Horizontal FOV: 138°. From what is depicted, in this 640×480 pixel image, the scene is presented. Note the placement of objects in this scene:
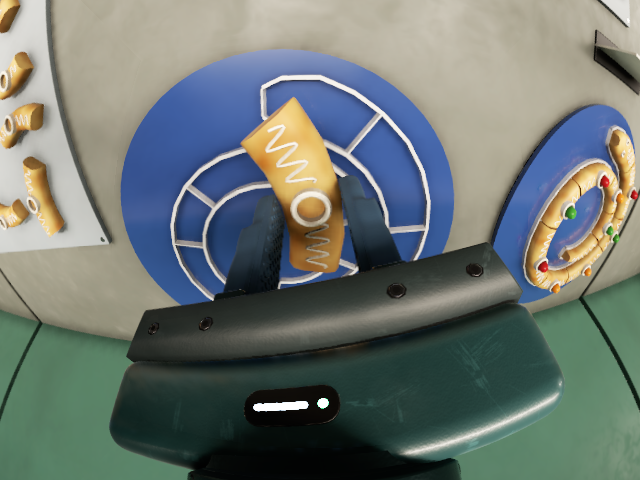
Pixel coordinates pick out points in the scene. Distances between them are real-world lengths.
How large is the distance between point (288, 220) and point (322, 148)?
1.83 inches

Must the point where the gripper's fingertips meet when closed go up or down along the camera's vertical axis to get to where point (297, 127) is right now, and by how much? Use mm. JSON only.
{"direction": "up", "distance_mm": 31}

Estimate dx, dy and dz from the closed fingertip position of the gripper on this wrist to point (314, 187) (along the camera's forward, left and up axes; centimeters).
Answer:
(-1.4, -0.3, 0.5)

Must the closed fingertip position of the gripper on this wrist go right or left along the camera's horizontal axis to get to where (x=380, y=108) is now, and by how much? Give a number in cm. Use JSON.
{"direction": "right", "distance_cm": 5.0}

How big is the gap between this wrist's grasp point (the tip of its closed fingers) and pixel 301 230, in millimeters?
18

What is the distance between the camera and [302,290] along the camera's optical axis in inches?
2.64

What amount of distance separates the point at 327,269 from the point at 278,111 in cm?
10.3

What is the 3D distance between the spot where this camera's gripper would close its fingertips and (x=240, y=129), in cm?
8.4

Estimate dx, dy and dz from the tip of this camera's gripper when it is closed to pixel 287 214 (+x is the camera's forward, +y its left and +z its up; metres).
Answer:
(-0.001, 0.013, -0.008)

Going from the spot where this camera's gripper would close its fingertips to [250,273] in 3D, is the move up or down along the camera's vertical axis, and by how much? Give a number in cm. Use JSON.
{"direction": "down", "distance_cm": 3.5}

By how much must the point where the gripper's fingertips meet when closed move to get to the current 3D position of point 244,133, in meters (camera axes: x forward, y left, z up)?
(0.030, 0.051, 0.056)

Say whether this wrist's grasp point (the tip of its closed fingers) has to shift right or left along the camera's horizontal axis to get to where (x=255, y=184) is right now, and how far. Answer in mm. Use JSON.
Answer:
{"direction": "left", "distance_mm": 46}

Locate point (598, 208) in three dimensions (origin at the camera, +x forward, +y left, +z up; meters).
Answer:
(0.233, -0.411, 0.046)

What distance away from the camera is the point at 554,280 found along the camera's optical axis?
287 millimetres

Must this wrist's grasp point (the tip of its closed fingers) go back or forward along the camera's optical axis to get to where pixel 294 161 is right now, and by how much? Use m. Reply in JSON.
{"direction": "back", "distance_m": 0.023}

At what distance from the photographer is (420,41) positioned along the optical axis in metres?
0.15

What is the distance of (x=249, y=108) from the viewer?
0.17m

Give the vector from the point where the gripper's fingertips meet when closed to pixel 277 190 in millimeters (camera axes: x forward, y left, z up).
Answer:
(-11, 17, 4)

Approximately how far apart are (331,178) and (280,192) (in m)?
0.03

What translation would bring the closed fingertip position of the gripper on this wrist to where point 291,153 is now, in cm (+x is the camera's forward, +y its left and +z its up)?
(-2.6, 0.8, 2.0)
